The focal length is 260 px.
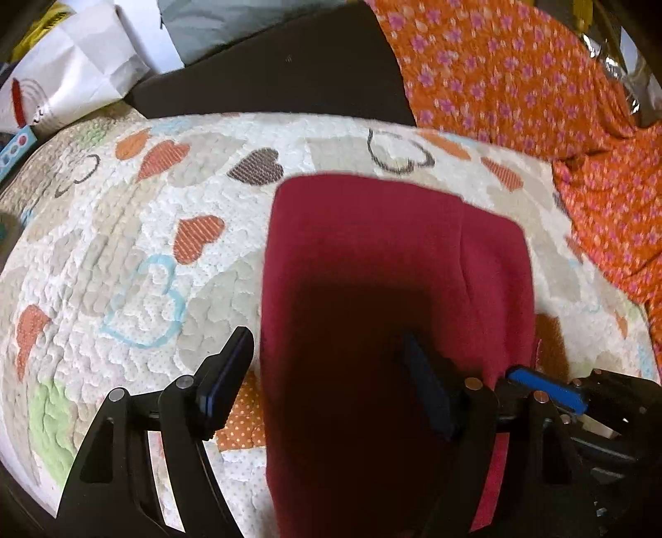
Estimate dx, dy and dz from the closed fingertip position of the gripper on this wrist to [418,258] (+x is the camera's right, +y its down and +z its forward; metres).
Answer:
(0.055, -0.042, 0.016)

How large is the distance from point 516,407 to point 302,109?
518mm

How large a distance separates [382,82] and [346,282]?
17.09 inches

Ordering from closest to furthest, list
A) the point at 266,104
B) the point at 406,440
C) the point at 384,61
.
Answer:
1. the point at 406,440
2. the point at 384,61
3. the point at 266,104

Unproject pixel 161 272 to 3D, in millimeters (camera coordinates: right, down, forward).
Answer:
(-155, 0, 202)

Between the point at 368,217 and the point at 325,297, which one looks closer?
the point at 325,297

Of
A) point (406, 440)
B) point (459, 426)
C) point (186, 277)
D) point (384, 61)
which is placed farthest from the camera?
point (384, 61)

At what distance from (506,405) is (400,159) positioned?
1.066 ft

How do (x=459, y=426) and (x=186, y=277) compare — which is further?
(x=186, y=277)

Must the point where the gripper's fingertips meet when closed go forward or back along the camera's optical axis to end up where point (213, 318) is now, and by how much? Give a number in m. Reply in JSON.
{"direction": "forward", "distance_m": 0.053}

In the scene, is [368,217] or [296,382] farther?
[368,217]

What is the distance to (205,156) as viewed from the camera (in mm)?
295

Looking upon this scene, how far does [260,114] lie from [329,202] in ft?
1.146

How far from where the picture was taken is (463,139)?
0.410 meters

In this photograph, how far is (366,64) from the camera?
1.128 feet

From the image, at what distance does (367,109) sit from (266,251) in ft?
1.354

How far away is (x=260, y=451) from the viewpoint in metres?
0.127

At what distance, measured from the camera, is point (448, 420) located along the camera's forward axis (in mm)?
61

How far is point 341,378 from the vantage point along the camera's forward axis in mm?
114

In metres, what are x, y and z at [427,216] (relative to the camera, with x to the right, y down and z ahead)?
(0.067, -0.037, 0.160)

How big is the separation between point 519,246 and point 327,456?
17.9 cm

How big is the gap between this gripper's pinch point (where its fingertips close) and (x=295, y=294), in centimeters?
2.8

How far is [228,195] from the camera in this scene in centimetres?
26.1

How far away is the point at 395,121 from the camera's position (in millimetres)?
433

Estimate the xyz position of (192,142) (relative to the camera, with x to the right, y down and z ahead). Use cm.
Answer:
(-20.6, -19.5, 31.2)

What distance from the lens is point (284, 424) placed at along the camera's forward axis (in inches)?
4.01

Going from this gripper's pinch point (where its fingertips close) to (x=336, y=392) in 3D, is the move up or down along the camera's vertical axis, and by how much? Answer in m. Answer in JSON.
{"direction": "down", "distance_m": 0.022}
